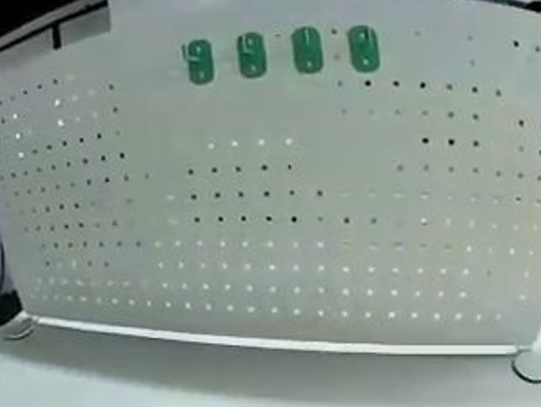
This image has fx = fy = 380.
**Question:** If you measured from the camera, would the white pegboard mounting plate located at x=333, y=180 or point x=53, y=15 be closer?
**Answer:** the white pegboard mounting plate located at x=333, y=180

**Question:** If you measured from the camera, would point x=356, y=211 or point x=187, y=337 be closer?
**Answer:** point x=356, y=211

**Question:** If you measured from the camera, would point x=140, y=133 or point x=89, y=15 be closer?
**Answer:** point x=140, y=133

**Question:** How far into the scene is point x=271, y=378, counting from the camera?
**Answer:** 36.4 cm

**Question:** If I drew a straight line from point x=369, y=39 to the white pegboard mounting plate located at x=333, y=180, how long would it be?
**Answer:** 14.0 cm

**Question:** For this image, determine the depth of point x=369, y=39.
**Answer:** 32.3 cm

